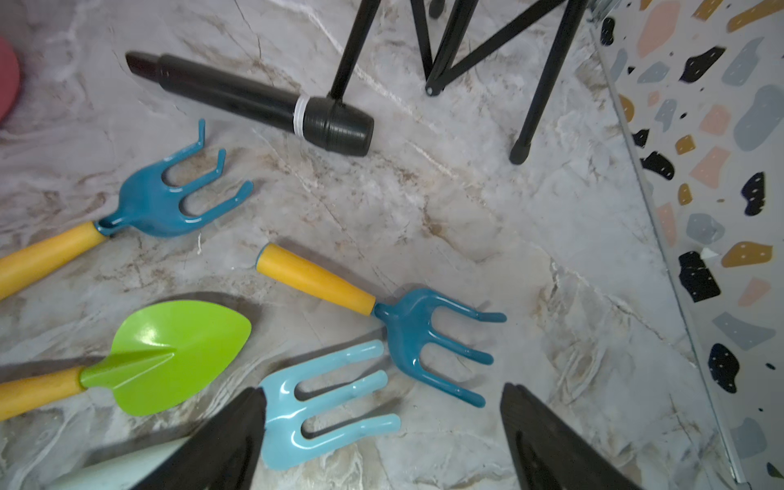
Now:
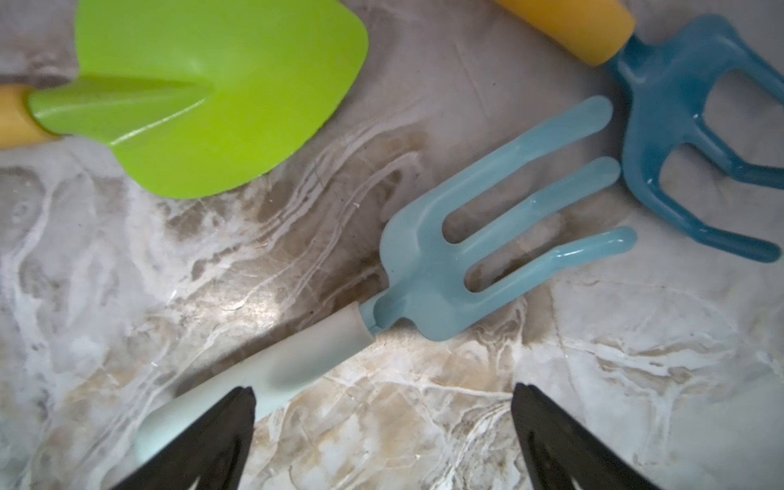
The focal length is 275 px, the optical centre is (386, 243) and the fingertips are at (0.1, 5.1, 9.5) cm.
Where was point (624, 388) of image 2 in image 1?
out of view
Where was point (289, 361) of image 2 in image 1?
out of view
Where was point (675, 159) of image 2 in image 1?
[430, 350]
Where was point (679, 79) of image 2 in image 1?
[415, 313]
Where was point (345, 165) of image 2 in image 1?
[243, 381]
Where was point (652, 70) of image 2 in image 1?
[400, 311]
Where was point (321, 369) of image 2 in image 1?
out of view
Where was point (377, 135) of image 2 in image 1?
[262, 361]
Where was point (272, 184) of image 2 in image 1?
[199, 398]
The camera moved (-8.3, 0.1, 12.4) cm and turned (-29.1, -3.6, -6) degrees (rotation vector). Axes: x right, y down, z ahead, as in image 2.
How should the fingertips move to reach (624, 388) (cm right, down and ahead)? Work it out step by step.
Match in image 1: out of view, so can't triangulate
Estimated depth ≈ 15.2 cm
Right of the camera ≈ 13.2 cm
Down from the camera ≈ 7.5 cm
From the fingertips = (right, down, depth) - fingertips = (13.2, 7.5, 15.2) - (0.1, 5.1, 9.5) = (13.1, 2.4, 5.7) cm
Would the fingertips close on that exact spot? no
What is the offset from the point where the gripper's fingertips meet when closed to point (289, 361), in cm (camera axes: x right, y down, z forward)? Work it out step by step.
Match in image 1: out of view, so can't triangulate
Estimated depth ≈ 11.8 cm
Right of the camera ≈ -4.2 cm
Down from the camera ≈ 4.7 cm
From the fingertips = (right, down, depth) - fingertips = (-4.2, 4.7, 11.8) - (0.1, 5.1, 9.5) = (-4.3, -0.4, 2.3) cm
Would the fingertips close on that exact spot? no
